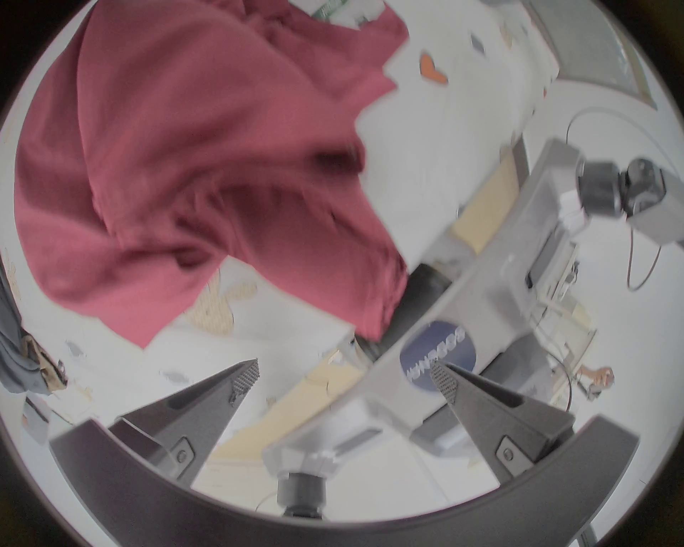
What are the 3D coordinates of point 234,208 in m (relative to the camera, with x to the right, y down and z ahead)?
(-0.075, -0.046, 0.115)

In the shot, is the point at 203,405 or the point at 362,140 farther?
the point at 362,140

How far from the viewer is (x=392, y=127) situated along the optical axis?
138 mm

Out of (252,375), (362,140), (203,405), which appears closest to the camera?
(203,405)

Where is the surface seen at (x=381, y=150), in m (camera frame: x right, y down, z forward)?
(0.036, -0.113, 0.146)

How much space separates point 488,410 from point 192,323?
23.2cm

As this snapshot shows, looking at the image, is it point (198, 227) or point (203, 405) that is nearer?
point (203, 405)

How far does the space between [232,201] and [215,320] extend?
0.12 meters

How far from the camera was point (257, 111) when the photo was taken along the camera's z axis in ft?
0.32

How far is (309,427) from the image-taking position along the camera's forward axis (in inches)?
8.68

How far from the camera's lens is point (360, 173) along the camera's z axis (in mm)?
150

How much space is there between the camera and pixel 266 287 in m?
0.17

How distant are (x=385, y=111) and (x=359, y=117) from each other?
0.03 metres

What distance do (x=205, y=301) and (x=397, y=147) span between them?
9.19 inches

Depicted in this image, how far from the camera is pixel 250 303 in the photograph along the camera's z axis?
0.17 m

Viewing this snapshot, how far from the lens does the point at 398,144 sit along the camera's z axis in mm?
148

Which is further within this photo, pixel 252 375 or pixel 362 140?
pixel 362 140

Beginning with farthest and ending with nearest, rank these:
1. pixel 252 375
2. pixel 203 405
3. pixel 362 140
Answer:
pixel 362 140, pixel 252 375, pixel 203 405

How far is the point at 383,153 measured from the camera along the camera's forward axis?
0.487 ft

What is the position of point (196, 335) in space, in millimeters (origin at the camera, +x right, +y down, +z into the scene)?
(-155, 66, 162)

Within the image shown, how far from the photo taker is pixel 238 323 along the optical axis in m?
0.17
